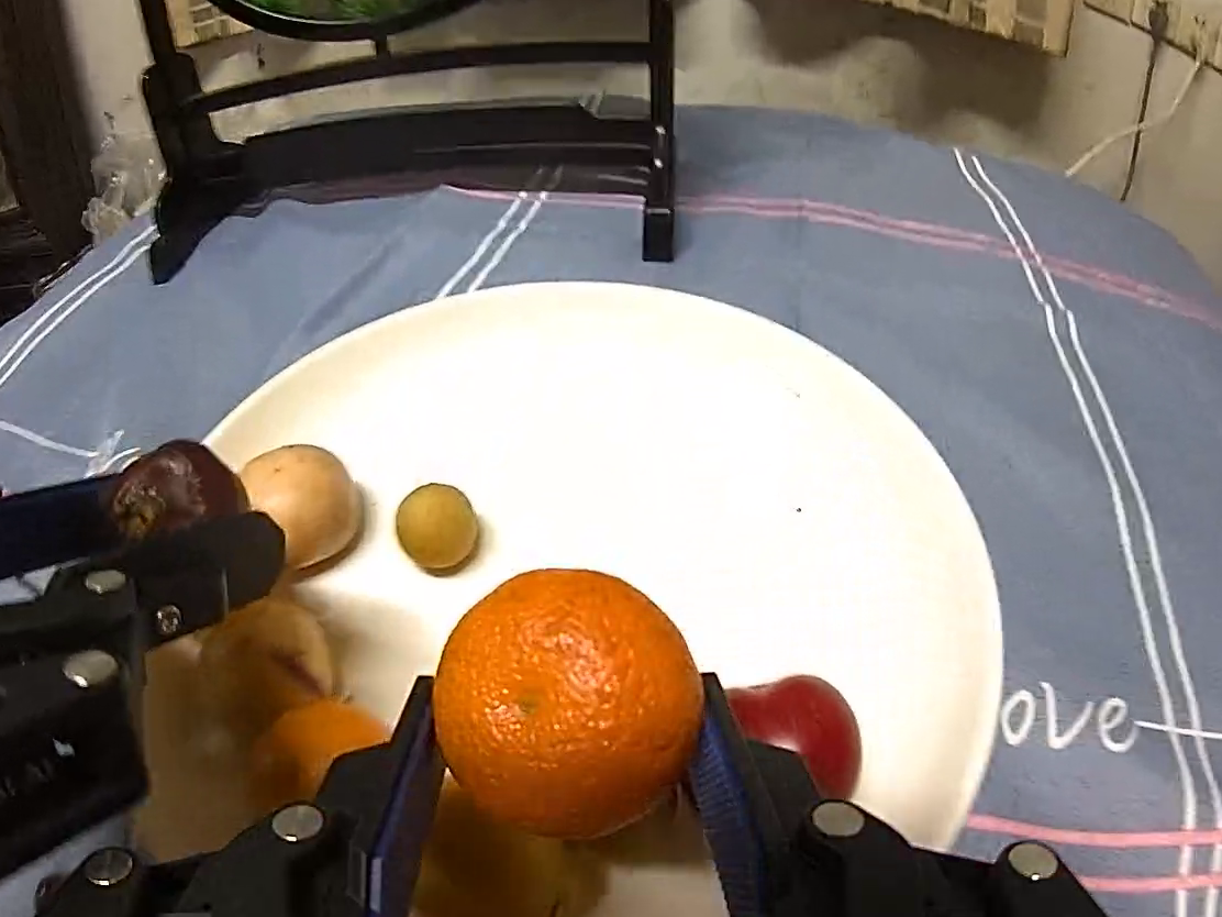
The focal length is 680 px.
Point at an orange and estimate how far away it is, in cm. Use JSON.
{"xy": [569, 702], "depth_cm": 9.5}
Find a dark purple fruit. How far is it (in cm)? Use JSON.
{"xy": [174, 486], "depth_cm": 12.6}
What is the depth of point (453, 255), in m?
0.349
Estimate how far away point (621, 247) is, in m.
0.350
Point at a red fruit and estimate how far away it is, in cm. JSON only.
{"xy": [806, 722], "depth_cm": 12.9}
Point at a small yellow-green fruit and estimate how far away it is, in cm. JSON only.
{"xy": [436, 523], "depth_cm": 19.4}
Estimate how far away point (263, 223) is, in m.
0.403
